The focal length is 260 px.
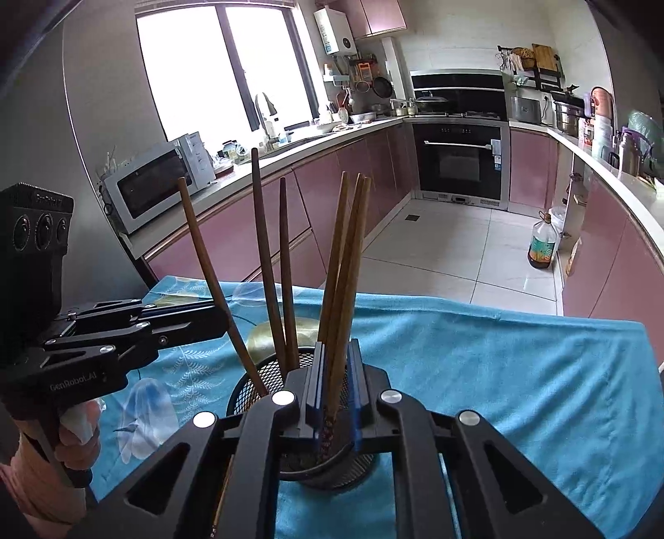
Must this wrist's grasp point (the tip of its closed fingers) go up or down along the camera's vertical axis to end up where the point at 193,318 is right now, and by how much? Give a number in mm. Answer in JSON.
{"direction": "up", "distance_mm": 20}

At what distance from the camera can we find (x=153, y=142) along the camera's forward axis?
0.92 metres

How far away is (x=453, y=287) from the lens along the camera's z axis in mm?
1304

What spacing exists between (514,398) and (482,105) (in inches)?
96.82

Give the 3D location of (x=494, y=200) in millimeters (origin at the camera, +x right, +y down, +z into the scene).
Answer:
(1386, -744, 1786)

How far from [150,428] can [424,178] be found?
243.5 cm

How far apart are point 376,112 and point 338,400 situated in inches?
103.74

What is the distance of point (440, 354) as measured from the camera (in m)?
0.24

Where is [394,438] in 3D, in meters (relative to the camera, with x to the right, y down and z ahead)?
(0.018, 0.045, 0.065)

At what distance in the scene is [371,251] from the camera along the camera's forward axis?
5.700ft

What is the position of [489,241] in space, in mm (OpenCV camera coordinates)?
(1094, -324, 1532)

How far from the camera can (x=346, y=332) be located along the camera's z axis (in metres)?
0.14

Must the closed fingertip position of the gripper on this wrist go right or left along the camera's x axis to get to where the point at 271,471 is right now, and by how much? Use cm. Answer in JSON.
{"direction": "left", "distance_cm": 1.7}

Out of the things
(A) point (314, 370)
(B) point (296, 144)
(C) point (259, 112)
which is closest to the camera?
(A) point (314, 370)

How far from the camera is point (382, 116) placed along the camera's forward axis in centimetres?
206.0

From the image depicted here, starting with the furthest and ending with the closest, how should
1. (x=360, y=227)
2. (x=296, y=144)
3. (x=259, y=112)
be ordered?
(x=296, y=144)
(x=259, y=112)
(x=360, y=227)

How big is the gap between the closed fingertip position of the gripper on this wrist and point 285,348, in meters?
0.05

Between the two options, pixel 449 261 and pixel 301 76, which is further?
pixel 301 76

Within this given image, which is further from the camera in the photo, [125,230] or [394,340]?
[125,230]

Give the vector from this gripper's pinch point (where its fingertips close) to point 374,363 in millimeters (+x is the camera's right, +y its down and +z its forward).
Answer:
(41, 42, 124)

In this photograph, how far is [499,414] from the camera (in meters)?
0.17

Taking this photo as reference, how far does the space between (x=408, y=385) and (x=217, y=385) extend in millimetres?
221

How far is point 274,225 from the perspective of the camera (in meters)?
1.04

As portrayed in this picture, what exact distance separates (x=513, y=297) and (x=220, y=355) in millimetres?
1393

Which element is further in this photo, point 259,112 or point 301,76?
point 301,76

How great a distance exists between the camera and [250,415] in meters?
0.07

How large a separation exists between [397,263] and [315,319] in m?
1.34
